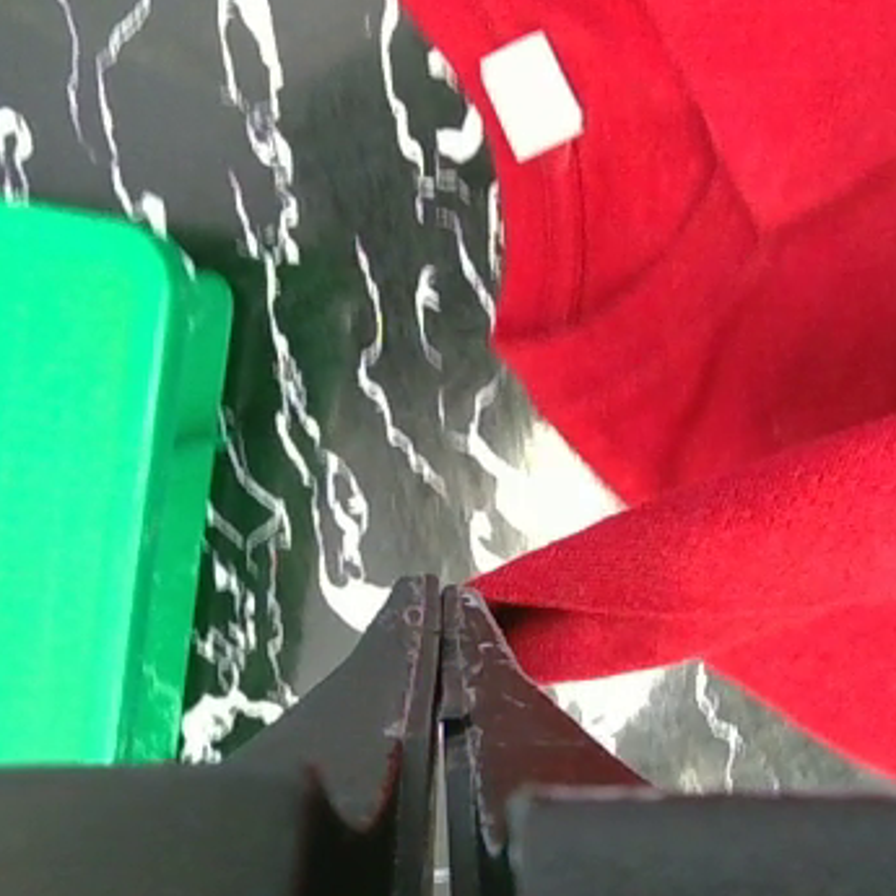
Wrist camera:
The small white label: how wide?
around 0.021 m
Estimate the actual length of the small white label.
around 0.032 m
